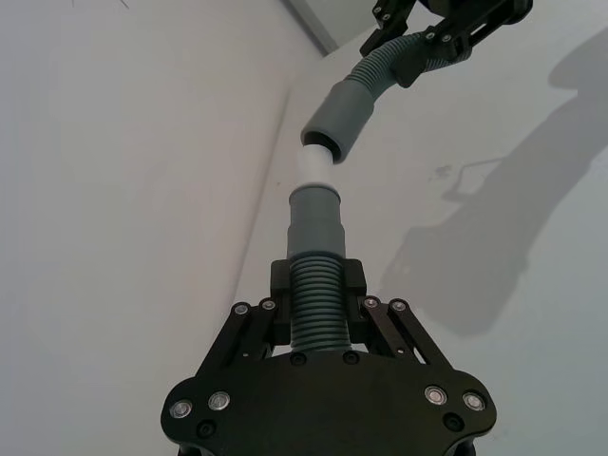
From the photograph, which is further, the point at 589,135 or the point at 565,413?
the point at 589,135

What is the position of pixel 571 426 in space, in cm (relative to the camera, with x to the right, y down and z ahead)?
(14.7, 10.8, 20.3)

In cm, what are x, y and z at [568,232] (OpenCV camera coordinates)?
(19.5, 0.2, 27.2)

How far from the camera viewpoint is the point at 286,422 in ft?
0.30

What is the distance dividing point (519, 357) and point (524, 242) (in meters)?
0.09

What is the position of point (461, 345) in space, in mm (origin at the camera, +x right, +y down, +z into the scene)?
(112, 82, 264)

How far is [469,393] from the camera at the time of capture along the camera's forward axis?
0.327 ft

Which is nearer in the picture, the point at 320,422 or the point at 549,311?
the point at 320,422

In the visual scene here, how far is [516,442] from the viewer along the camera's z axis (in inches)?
8.26

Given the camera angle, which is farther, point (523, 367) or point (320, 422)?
point (523, 367)

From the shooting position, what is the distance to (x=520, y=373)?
23.3 centimetres

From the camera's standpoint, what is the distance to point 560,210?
0.932ft

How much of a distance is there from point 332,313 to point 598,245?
0.22m

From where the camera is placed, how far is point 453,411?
0.299ft

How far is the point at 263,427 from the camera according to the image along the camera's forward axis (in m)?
0.09

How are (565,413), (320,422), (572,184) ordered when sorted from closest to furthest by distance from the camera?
(320,422)
(565,413)
(572,184)

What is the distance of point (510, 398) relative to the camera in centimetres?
22.6

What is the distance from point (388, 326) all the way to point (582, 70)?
1.119ft

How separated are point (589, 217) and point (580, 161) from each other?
0.05 metres

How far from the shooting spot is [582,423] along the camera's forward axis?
20.2cm

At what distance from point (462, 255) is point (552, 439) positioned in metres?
0.15

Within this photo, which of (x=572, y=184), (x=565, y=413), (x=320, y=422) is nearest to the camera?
(x=320, y=422)

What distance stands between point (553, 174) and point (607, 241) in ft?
0.24
